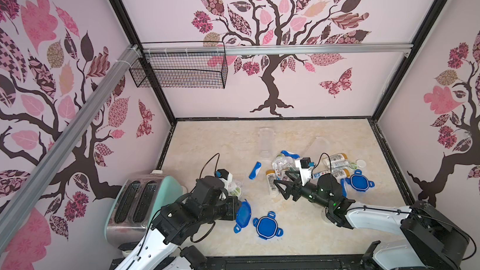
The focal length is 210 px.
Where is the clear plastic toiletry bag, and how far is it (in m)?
(281, 162), 1.020 m
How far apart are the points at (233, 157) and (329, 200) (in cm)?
54.7
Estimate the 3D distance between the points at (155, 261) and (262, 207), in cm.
51.9
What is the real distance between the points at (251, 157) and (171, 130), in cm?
53.3
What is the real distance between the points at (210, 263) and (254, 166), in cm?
43.5
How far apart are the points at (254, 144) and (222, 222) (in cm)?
55.7
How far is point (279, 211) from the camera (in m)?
0.896
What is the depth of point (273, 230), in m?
0.843
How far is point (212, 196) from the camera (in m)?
0.529
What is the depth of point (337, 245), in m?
0.817
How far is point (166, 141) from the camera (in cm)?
120.2
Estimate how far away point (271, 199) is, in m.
0.927
